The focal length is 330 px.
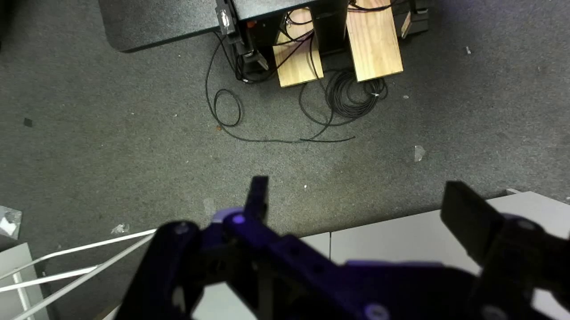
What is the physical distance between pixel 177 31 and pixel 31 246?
55.46 inches

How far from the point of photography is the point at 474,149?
1173 millimetres

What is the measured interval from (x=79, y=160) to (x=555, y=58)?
179.2cm

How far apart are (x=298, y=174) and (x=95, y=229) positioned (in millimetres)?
855

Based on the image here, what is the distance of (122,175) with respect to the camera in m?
1.302

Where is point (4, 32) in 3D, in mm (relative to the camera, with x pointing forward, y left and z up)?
(1311, 1132, 510)

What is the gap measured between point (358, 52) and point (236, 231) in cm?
114.1

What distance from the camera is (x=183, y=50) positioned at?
1.237 m

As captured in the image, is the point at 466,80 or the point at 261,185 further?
the point at 466,80

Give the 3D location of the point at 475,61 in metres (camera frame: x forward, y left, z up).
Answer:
(1.145, -0.658, 0.345)

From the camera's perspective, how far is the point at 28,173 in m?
1.353

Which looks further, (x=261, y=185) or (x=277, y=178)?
(x=277, y=178)

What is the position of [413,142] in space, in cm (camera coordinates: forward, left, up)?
(119.7, -46.0, 6.3)

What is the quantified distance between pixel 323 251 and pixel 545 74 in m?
0.973

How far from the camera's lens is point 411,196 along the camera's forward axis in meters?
1.212

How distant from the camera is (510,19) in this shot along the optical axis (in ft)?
3.676

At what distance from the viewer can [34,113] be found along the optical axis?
4.361 feet

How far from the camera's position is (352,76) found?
120.2 cm

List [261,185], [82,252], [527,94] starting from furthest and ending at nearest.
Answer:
1. [82,252]
2. [527,94]
3. [261,185]

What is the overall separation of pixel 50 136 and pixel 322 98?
1.108 m

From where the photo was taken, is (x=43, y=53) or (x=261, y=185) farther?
(x=43, y=53)

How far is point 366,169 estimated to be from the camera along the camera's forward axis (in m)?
1.224

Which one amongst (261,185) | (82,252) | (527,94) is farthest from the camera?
(82,252)
